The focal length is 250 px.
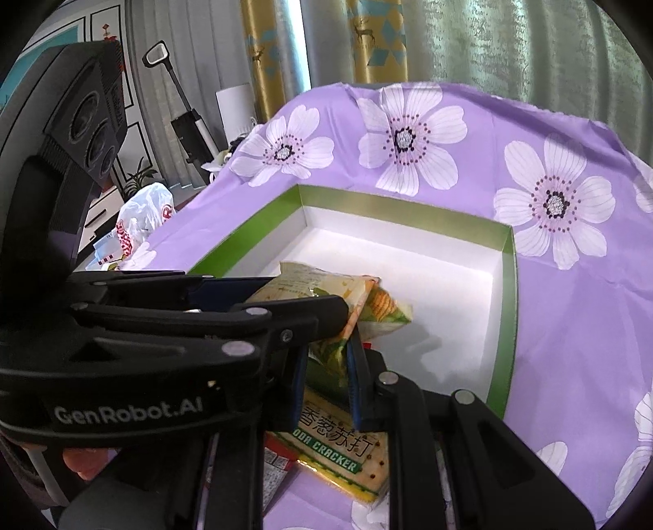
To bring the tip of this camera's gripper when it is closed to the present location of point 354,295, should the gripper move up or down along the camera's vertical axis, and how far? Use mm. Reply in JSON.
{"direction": "up", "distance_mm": 23}

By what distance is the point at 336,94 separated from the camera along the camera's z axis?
458 mm

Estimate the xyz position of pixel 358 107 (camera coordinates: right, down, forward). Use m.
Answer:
(0.061, -0.315, 0.425)

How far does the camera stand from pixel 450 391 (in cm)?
16.7

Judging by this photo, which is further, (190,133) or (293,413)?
(190,133)

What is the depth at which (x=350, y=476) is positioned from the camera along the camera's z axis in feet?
0.391

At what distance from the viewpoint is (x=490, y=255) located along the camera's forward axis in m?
0.234

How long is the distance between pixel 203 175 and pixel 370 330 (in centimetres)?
143.8

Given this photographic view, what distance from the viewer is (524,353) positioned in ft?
0.555

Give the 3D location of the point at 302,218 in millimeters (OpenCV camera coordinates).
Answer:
(-35, -66, 344)

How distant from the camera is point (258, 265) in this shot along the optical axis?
29.4 cm

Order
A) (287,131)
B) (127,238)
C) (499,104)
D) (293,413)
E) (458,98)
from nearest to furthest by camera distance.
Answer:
(293,413), (499,104), (458,98), (287,131), (127,238)

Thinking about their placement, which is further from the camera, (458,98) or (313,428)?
(458,98)

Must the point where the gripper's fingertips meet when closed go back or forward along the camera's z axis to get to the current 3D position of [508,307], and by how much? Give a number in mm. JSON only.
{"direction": "forward", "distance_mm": 27}

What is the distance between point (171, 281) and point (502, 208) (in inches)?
17.16

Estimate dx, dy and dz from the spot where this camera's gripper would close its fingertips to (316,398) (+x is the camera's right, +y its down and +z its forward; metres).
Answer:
(-0.010, 0.062, 0.038)

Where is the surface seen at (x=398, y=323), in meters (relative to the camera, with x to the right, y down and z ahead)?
(0.036, 0.029, 0.122)

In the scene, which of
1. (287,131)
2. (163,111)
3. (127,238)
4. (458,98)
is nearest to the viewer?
(458,98)

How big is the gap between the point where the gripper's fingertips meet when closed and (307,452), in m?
0.091

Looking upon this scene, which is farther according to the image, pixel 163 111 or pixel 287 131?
pixel 163 111

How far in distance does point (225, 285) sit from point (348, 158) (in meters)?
0.450

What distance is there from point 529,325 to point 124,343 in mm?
294

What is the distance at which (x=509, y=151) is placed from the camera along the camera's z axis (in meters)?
0.300

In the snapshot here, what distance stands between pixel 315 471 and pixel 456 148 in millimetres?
471

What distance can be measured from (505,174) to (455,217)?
206mm

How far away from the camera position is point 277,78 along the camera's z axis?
870 mm

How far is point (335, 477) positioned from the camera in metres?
0.120
